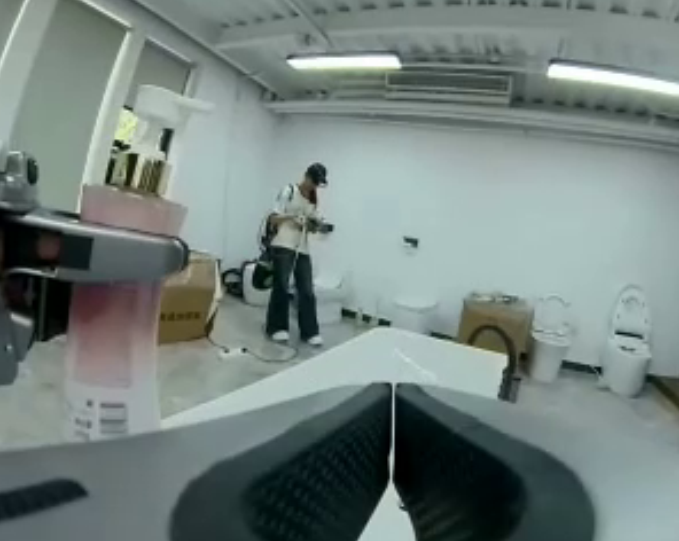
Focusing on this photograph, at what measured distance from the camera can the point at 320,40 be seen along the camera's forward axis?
2.59 metres

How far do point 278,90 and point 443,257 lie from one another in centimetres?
293.3

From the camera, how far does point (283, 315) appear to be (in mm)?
3005

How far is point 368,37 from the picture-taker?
106.63 inches

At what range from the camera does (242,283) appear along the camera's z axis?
4288mm

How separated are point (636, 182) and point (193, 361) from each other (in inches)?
166.23

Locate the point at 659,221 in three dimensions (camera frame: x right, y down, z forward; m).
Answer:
(3.125, -0.394, 2.524)

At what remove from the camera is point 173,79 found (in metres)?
3.22

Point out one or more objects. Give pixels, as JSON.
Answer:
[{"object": "bottle", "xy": [118, 322]}]

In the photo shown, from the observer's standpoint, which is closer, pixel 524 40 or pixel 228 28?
pixel 524 40

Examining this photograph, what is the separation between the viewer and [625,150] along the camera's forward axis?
264.9cm

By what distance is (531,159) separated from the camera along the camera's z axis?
3124 millimetres

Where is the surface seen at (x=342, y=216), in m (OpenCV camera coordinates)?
(0.033, -0.648, 4.164)

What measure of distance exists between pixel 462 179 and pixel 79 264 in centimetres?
374.5

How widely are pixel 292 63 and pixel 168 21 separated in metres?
1.38

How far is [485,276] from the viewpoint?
11.155 feet

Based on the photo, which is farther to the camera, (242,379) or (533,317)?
(533,317)

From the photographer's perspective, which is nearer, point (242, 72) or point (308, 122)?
point (242, 72)
